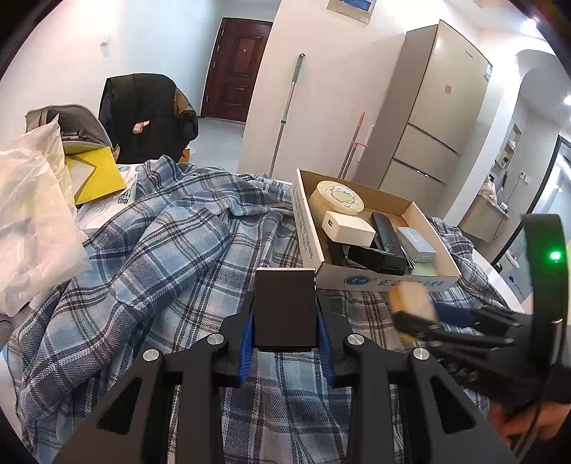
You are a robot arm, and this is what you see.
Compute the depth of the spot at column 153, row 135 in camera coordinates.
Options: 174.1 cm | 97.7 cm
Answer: 97.7 cm
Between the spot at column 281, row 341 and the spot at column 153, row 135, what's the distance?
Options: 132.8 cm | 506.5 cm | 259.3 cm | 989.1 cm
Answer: 132.8 cm
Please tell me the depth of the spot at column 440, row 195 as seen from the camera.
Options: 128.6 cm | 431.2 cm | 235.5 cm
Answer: 128.6 cm
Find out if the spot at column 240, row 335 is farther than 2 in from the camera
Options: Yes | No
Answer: Yes
